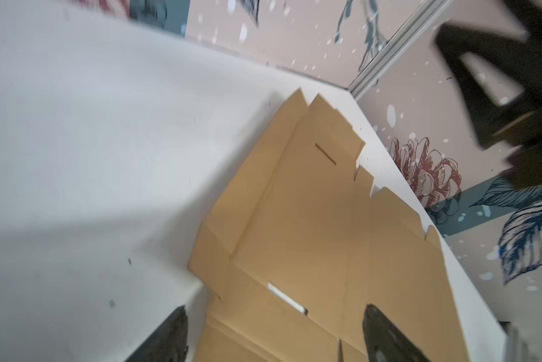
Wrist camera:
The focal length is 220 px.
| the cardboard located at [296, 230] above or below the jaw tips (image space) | above |
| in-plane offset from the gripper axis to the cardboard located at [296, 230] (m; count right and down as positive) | 0.030, 0.091 |
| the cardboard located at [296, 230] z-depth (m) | 0.296 |
